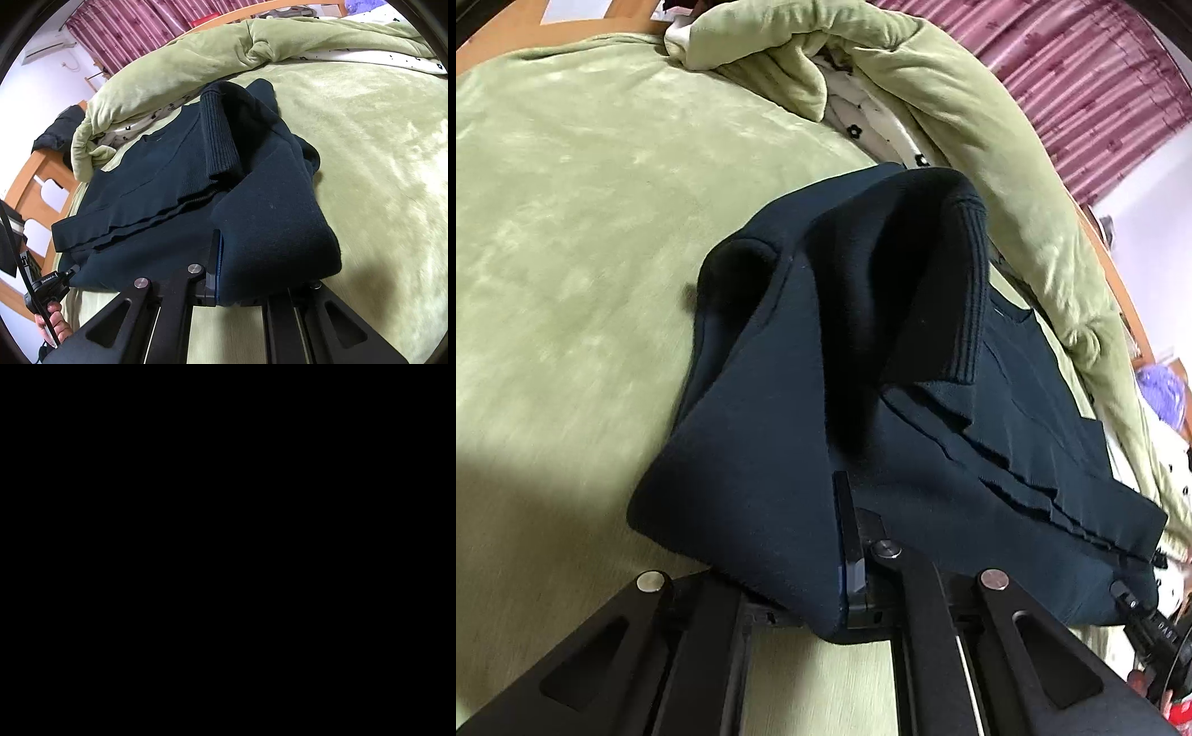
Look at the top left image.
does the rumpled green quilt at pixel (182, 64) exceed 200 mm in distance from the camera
Yes
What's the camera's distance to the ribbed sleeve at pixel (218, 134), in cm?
11.8 cm
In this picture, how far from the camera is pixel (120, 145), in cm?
65.8 cm
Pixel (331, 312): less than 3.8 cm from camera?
No
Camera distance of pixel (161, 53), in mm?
407 mm
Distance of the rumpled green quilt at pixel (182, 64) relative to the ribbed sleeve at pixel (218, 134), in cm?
45.4 cm
